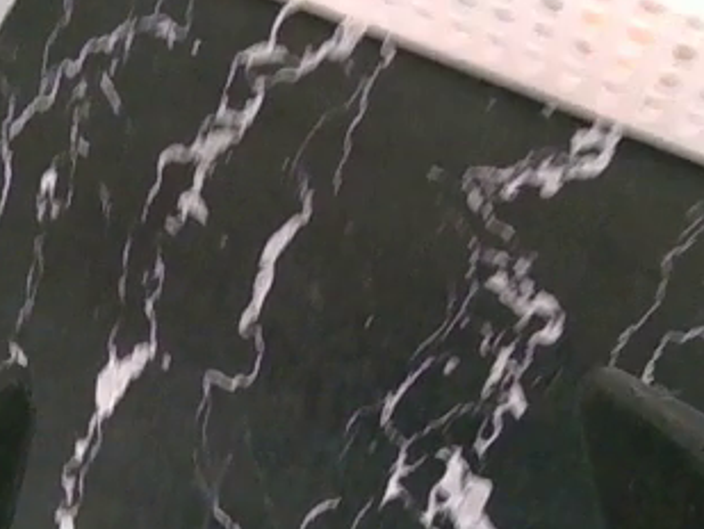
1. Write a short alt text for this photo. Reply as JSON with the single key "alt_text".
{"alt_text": "A dark, veined marble-look surface seen from above, with gripper fingers at the lower corners and a pale perforated object at the upper right."}
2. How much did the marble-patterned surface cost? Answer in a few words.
Can't tell from the photo.
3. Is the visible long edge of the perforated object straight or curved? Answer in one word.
Straight
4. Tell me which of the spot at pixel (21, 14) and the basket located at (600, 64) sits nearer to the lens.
basket located at (600, 64)
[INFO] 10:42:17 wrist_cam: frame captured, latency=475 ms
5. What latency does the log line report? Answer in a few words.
475 ms
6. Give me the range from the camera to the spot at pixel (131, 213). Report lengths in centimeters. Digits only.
33.4
